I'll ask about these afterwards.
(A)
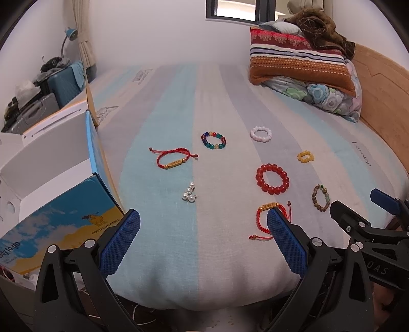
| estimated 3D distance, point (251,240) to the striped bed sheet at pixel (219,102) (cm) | 52.0 |
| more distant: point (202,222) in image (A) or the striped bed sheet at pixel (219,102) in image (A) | striped bed sheet at pixel (219,102) in image (A) |
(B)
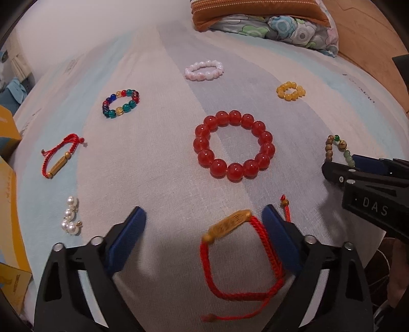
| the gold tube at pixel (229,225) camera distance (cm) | 9.9 |
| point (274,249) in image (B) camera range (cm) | 8.2 |
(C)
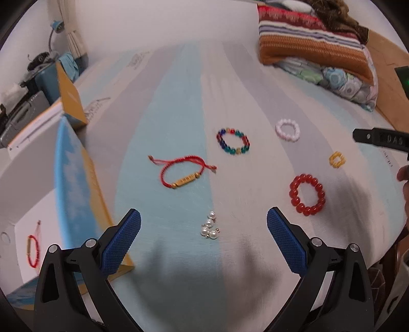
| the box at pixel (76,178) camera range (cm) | 14.3 |
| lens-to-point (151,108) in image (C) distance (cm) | 37.4 |
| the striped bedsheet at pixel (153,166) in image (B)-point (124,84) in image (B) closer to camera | striped bedsheet at pixel (153,166) in image (B) |
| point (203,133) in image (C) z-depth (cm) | 29.9 |
